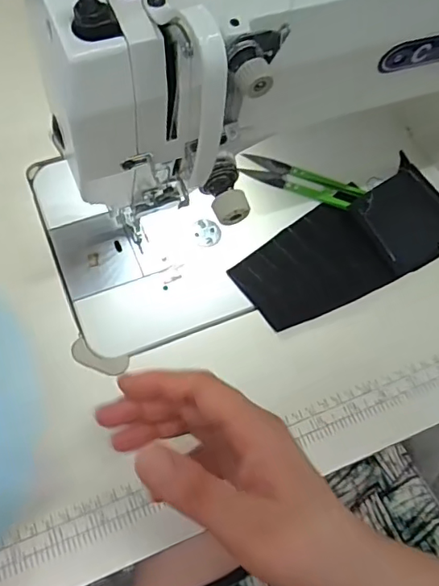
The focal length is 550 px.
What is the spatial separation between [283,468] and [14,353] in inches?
8.07

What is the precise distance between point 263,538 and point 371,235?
0.828 ft

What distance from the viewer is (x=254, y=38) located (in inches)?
8.96

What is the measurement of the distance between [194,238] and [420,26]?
21.8cm

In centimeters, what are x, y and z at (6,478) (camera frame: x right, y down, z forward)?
(-13.2, 11.5, 34.2)

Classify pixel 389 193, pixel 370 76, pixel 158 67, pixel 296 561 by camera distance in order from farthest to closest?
pixel 389 193 > pixel 370 76 > pixel 296 561 > pixel 158 67

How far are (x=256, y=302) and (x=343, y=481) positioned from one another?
20.1 centimetres

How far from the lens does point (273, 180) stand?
1.479 feet

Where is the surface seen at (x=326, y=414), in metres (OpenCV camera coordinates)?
(0.072, 0.082, 0.382)

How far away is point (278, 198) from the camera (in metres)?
0.45

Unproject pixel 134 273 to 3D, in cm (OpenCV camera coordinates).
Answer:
(-6.4, -1.5, 41.0)

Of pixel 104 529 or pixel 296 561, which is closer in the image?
pixel 296 561

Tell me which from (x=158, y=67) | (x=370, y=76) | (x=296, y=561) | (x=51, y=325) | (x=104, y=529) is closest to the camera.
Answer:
(x=158, y=67)

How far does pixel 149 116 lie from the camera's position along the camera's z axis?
25.0 centimetres

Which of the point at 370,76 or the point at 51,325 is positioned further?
the point at 51,325

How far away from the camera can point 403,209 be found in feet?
1.42

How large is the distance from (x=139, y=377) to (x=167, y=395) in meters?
0.02

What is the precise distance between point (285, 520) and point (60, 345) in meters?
0.20

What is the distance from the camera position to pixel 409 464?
0.53 m

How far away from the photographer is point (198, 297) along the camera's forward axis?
1.335 ft

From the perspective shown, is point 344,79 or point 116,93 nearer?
point 116,93

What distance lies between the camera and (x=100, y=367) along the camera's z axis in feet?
1.25

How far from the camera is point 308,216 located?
0.44 meters
